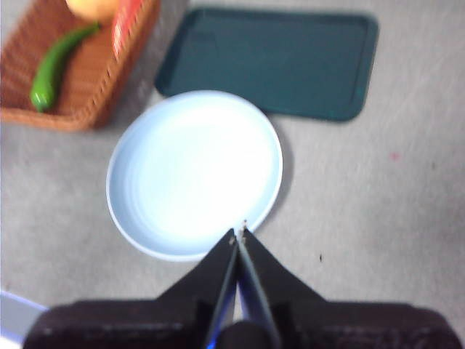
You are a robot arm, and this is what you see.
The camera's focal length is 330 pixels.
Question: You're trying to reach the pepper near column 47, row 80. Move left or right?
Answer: Left.

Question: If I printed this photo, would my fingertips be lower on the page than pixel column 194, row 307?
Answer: No.

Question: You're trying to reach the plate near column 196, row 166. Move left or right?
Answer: Left.

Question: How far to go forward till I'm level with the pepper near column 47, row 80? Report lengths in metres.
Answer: Around 0.362 metres.

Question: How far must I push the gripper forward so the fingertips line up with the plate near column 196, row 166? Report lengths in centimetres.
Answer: Around 25.8 centimetres.

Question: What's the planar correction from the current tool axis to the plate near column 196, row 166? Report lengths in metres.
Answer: 0.050 metres left, 0.060 metres down.

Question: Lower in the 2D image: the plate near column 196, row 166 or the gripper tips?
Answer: The gripper tips.

